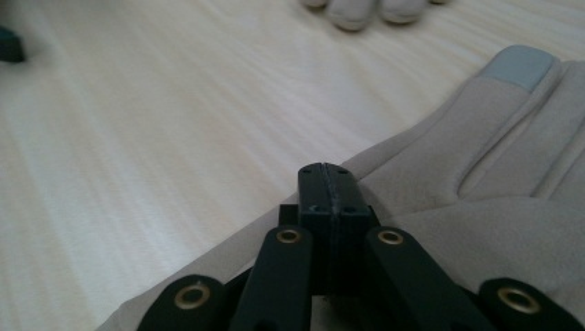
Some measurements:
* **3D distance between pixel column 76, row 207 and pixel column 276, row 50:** 117 millimeters
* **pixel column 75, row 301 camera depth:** 112 millimeters
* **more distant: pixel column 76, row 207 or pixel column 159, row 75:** Pixel column 159, row 75
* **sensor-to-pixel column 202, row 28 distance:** 166 millimeters
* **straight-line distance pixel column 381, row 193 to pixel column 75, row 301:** 119 millimeters
